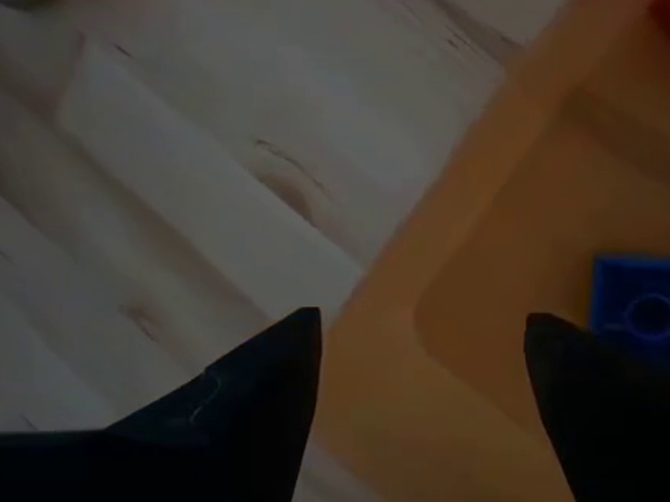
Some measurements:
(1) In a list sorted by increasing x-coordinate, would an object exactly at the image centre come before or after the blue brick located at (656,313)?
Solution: before
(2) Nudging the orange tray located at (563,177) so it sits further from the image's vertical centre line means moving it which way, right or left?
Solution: right
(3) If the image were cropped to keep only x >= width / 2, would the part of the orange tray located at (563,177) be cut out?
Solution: no
